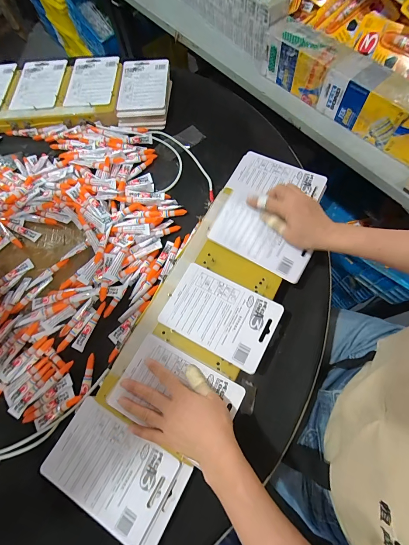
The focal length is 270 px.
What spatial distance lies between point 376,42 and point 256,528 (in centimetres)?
82.8

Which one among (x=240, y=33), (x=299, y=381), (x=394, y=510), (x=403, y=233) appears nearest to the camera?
(x=394, y=510)

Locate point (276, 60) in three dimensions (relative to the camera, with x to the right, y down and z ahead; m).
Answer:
(0.158, -0.465, 0.592)

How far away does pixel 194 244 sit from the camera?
0.459 meters

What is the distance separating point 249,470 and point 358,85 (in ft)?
2.106

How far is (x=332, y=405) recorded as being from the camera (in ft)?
1.264

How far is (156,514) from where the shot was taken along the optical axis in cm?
34.3

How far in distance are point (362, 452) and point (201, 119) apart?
63.7cm

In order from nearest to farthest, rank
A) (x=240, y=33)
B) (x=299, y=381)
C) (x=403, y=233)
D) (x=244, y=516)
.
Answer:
(x=244, y=516)
(x=403, y=233)
(x=299, y=381)
(x=240, y=33)

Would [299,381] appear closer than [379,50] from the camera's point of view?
Yes

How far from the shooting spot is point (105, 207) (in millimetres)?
541

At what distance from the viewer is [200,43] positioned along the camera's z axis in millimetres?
781

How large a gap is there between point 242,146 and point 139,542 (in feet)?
2.260

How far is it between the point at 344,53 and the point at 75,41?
70.35 inches

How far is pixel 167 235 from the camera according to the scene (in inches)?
20.03

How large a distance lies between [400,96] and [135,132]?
1.706 feet

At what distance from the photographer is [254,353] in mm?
390

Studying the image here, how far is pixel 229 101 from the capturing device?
2.105 ft

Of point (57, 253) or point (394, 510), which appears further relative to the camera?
point (57, 253)

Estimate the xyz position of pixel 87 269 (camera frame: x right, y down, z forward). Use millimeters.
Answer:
(-203, -5, 471)

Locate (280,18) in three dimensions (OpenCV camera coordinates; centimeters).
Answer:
(16.1, -53.7, 57.1)

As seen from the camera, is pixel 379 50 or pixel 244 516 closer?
pixel 244 516

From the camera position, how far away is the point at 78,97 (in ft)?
2.016
